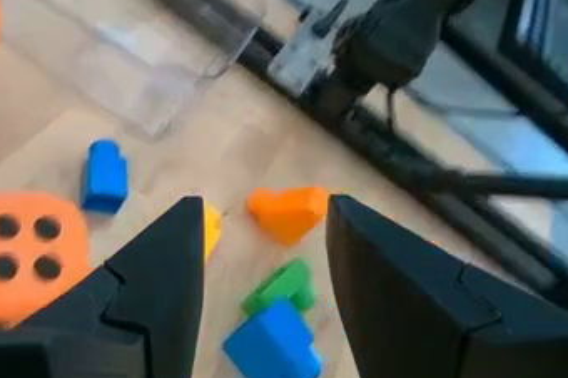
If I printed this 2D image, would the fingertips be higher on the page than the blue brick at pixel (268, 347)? yes
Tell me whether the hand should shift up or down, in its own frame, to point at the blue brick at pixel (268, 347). down
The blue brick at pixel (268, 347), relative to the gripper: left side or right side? right
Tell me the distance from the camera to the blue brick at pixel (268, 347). 38.6 centimetres
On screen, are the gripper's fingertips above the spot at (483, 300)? yes
